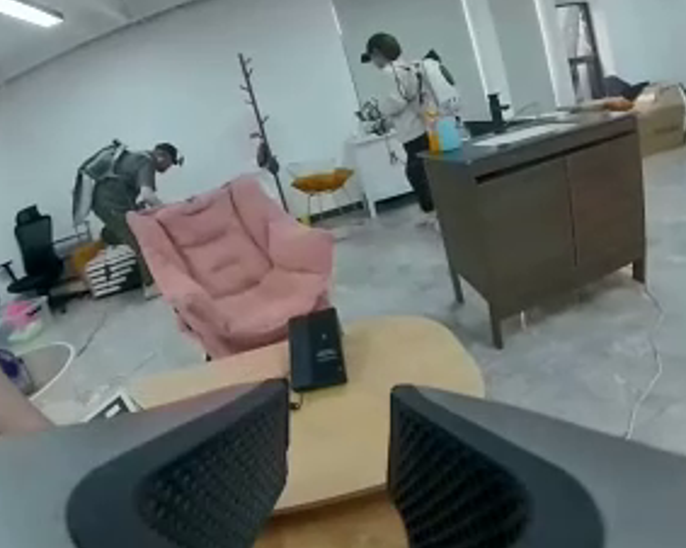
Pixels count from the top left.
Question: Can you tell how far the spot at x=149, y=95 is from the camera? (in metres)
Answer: 3.23

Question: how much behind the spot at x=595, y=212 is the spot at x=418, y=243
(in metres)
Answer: 1.36

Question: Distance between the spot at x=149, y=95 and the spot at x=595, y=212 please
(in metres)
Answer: 3.93

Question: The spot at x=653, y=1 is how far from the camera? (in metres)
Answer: 3.18

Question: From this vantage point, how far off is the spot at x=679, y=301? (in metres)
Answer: 1.18

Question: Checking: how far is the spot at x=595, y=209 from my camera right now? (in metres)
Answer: 1.22

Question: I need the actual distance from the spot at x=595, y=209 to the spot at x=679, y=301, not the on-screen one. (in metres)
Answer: 0.54

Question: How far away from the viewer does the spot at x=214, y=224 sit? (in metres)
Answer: 1.62

